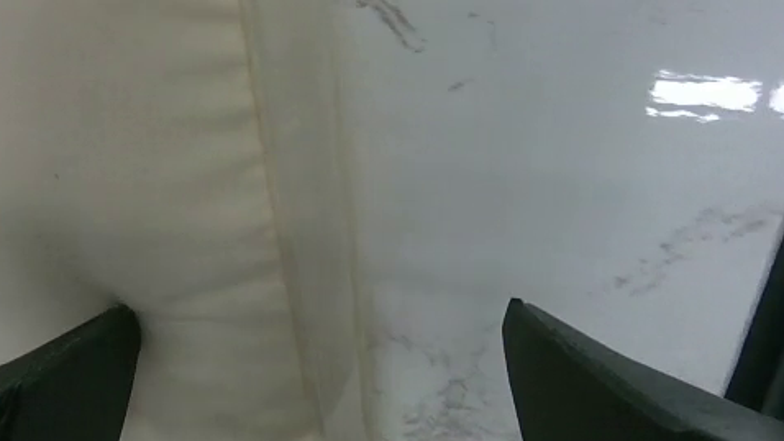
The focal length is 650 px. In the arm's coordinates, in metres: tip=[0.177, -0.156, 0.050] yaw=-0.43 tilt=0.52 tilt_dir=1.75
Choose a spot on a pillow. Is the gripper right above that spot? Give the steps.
Pillow: at (66, 97)
Where the gripper would land: (367, 236)
Gap right in the picture: about -0.072 m
Gap up in the picture: about 0.042 m
Picture right, in the arm's axes = (cos(yaw), sin(yaw)) = (cos(-0.43), sin(-0.43)) = (0.909, -0.417)
Picture up, in the arm's axes = (-sin(yaw), cos(yaw)) = (0.417, 0.909)
Move = gap right * picture right + gap up * picture up = -0.072 * (0.909, -0.417) + 0.042 * (0.417, 0.909) = (-0.048, 0.068) m
Goal = tip + move = (0.177, -0.156) + (-0.048, 0.068) = (0.129, -0.088) m
Distance to move = sqrt((-0.048)^2 + 0.068^2) = 0.083 m
Lined up (within 0.02 m)? 0.083 >= 0.02, so no
